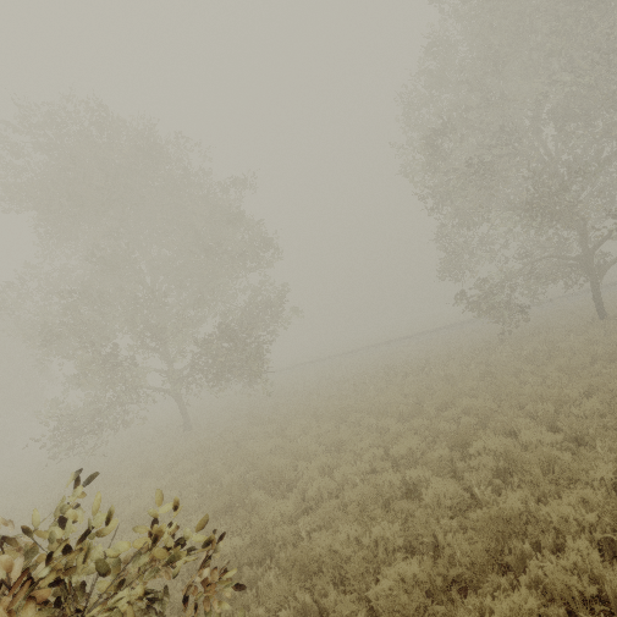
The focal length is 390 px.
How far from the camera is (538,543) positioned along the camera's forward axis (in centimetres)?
540

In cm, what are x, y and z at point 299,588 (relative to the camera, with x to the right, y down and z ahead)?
(-11, 415, 598)

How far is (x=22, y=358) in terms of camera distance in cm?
3326

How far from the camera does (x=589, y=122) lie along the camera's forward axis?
16.1 meters

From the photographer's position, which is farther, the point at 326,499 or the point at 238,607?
the point at 326,499

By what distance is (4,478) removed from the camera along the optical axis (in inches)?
914

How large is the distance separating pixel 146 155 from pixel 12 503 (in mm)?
15259

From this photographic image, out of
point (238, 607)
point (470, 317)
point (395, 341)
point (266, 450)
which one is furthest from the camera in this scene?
point (470, 317)

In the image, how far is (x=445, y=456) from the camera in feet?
28.1

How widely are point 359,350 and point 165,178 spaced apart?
23.4 metres

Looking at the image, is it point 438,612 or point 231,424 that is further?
point 231,424

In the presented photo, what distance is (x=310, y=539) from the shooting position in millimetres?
7292

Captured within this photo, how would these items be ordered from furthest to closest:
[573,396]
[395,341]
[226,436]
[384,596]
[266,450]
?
[395,341], [226,436], [266,450], [573,396], [384,596]

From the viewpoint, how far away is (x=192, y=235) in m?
21.6

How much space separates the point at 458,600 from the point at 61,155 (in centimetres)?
2281

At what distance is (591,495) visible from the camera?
211 inches

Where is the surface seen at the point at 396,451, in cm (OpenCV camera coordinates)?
(213, 342, 944)

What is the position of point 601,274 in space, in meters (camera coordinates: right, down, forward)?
(14.39, -1.68, 18.58)

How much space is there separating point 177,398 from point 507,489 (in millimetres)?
18335

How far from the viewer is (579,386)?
10578 millimetres

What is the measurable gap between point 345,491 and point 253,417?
10508 mm

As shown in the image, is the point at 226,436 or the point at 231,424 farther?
the point at 231,424

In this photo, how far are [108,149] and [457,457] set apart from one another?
1851 cm
